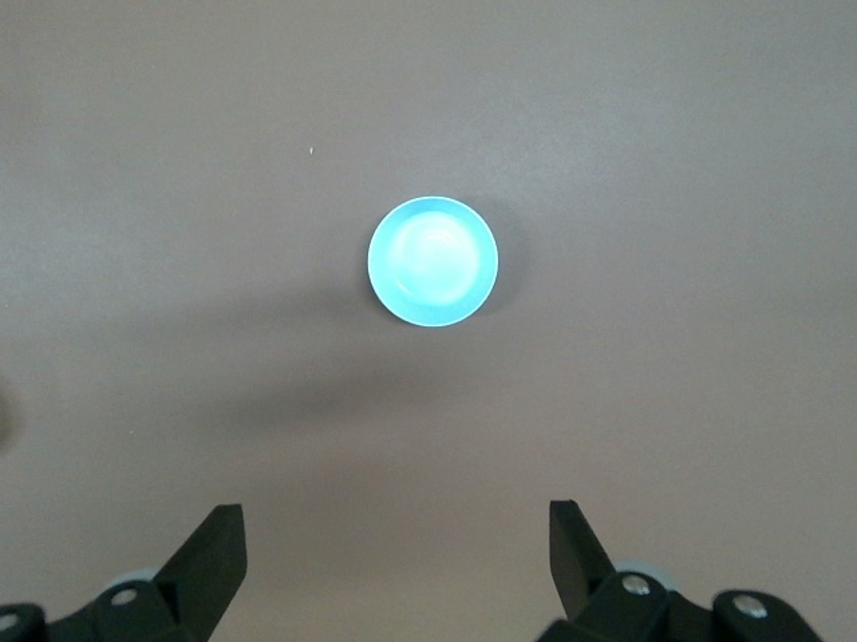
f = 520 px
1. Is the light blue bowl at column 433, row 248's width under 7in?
yes
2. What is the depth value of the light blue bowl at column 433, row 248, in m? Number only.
0.515
